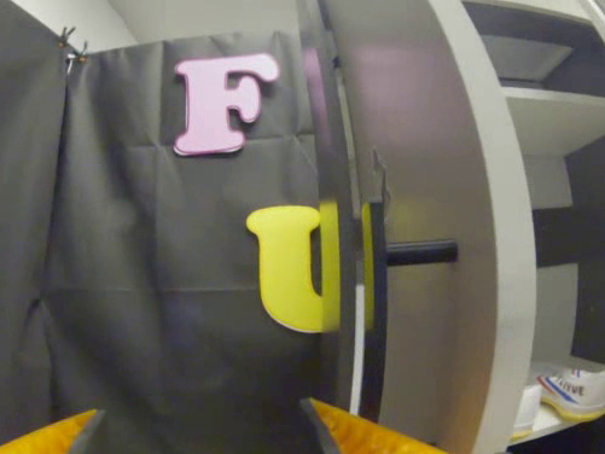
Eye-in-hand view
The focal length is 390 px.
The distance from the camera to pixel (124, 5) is 222.9 centimeters.
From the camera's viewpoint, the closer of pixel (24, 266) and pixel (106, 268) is pixel (24, 266).
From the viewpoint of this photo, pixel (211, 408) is 85.5 centimeters away.
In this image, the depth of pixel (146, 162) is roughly 95.9 centimeters.
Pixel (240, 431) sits 85.5 centimeters from the camera.
